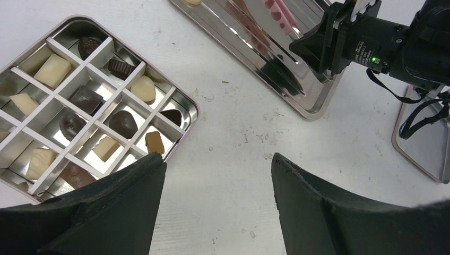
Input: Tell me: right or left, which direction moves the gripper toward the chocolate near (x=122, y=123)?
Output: left
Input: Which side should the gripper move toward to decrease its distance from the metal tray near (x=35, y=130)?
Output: left
